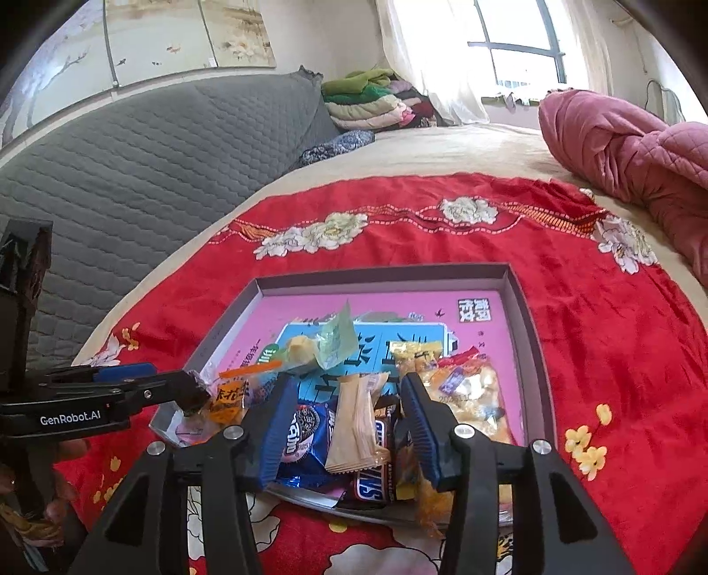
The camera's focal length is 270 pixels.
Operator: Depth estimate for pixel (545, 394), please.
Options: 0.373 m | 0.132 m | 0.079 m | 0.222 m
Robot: 0.132 m
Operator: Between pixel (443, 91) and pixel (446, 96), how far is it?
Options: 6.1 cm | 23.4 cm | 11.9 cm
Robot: 6.1 cm
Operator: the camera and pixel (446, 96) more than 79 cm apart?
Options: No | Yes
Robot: Yes
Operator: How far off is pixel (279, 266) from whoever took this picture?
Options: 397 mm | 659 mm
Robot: 397 mm
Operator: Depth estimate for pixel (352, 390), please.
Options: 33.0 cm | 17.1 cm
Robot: 17.1 cm
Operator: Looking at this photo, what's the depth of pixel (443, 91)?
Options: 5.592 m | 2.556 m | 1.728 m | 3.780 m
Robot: 1.728 m
